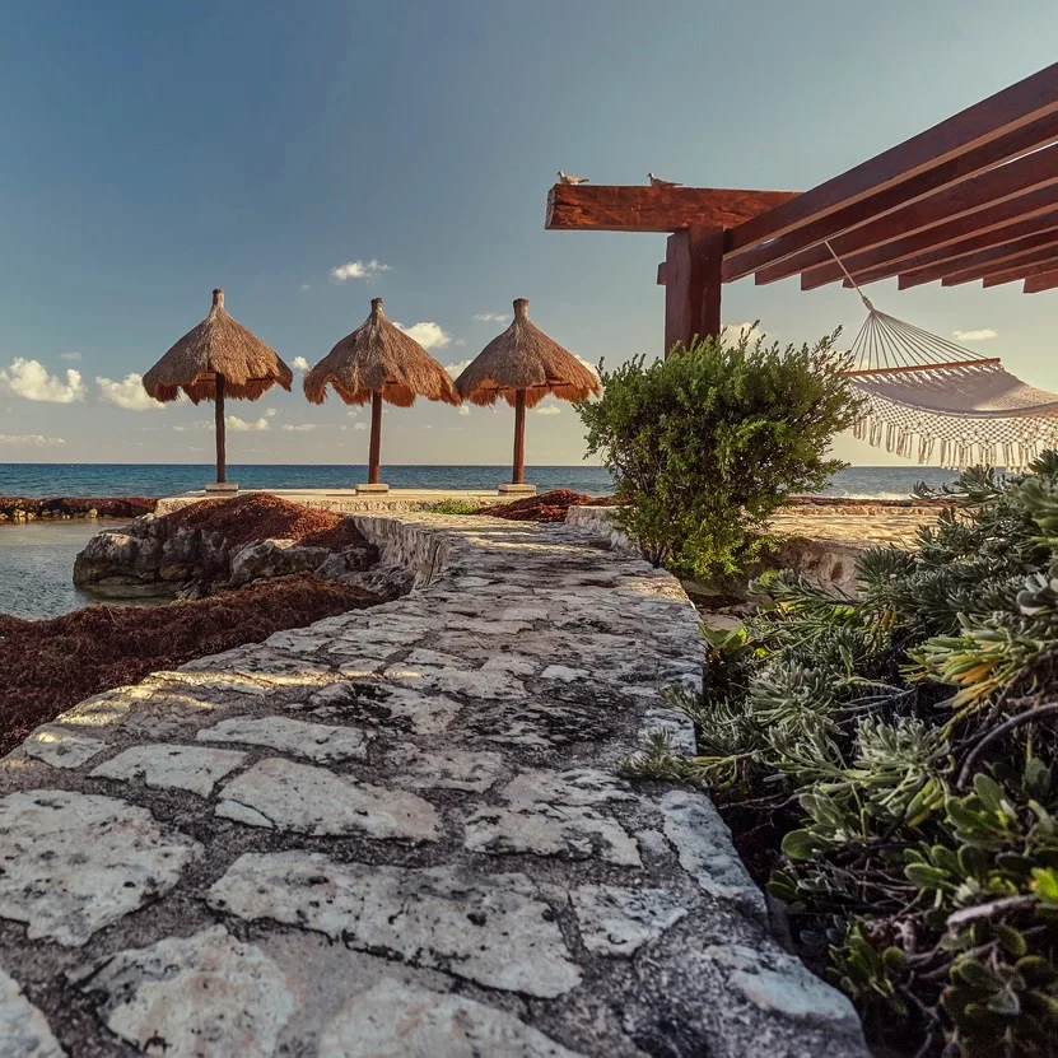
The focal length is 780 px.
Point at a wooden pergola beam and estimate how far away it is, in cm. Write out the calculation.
Location: (653, 206)
Opposite edges: (549, 209), (796, 196)
Size in pixels = sqrt((796 - 549)^2 + (209 - 196)^2) = 247 px
True size ≈ 148.2 cm
Depth = focal length * true size / size in pixels = 780 * 148.2 / 247 = 468.0 cm
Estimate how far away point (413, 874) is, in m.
1.832
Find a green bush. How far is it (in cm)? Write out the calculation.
Location: (716, 444)
Opposite edges: (616, 516), (843, 363)
Size in pixels = sqrt((843 - 616)^2 + (516 - 363)^2) = 274 px
True size ≈ 148.9 cm
Depth = focal length * true size / size in pixels = 780 * 148.9 / 274 = 423.9 cm
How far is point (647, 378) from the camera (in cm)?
430.7
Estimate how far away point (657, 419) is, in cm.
431.9
